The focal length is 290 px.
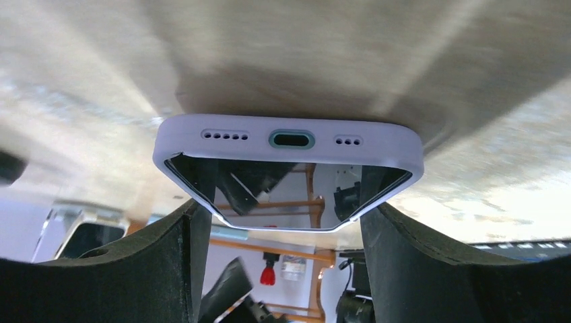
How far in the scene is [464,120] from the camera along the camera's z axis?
0.071m

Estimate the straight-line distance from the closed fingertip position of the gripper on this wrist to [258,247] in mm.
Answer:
523

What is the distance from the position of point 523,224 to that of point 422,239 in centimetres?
13.0

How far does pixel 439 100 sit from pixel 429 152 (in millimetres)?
31

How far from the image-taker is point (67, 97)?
9.0 centimetres

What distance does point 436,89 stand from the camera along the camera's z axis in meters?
0.061

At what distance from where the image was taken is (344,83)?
6.4 cm

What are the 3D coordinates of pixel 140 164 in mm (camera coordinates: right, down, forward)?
(-82, -1, 158)

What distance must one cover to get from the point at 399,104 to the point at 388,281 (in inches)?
2.56

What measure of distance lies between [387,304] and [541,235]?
6.44 inches

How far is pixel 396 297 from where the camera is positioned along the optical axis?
0.095 m

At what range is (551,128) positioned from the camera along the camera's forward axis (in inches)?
2.73

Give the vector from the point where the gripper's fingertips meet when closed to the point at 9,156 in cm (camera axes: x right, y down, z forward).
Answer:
(-17.0, -2.1, 2.6)

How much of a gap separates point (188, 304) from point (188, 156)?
5.9cm

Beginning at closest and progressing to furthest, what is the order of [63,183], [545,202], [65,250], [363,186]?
[363,186]
[545,202]
[63,183]
[65,250]

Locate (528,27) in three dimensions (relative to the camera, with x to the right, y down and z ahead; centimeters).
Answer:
(3.6, -2.1, 4.4)

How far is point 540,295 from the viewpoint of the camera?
0.146 ft

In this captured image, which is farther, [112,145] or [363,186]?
[112,145]

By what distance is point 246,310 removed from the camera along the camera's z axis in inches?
12.47

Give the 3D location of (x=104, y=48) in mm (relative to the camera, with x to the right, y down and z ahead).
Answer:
(-41, -26, 63)

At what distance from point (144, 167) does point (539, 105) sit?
0.548 ft

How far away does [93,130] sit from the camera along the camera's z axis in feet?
0.378

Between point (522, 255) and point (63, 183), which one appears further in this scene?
point (63, 183)

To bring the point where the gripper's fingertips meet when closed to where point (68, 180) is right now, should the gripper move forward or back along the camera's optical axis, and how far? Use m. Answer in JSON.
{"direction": "forward", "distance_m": 0.090}

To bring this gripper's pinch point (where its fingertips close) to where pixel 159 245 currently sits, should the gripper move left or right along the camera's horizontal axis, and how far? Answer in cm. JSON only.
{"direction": "left", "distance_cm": 3.5}

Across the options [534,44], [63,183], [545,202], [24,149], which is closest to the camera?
[534,44]

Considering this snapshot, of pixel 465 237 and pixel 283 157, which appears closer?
pixel 283 157
